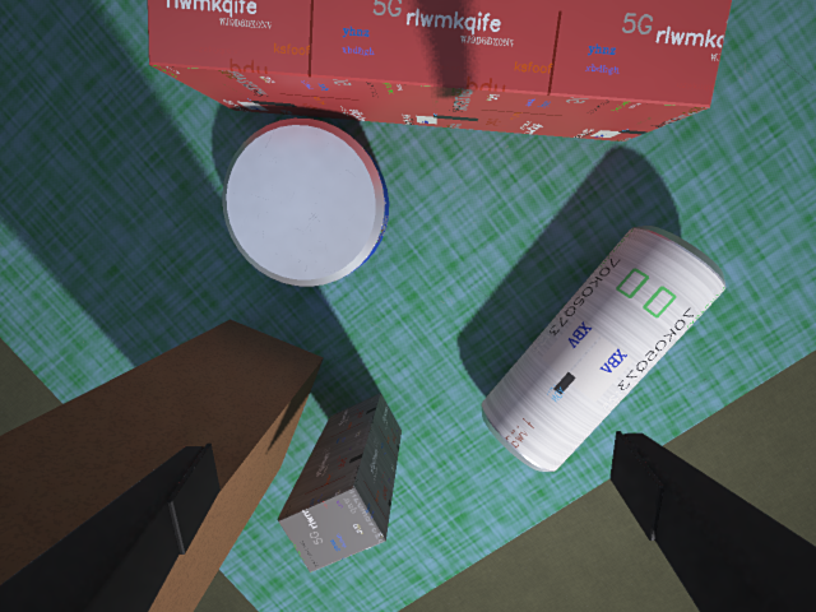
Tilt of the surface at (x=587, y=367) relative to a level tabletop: 18 degrees
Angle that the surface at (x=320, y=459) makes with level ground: 90 degrees
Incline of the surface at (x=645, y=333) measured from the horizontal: 3 degrees
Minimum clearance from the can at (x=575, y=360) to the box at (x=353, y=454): 53 mm
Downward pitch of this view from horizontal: 78 degrees
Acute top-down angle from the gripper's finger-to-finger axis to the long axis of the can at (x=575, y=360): 51 degrees
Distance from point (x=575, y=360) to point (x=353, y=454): 117 mm
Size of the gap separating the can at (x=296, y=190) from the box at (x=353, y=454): 77 mm
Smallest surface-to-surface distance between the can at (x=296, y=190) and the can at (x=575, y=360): 101 mm
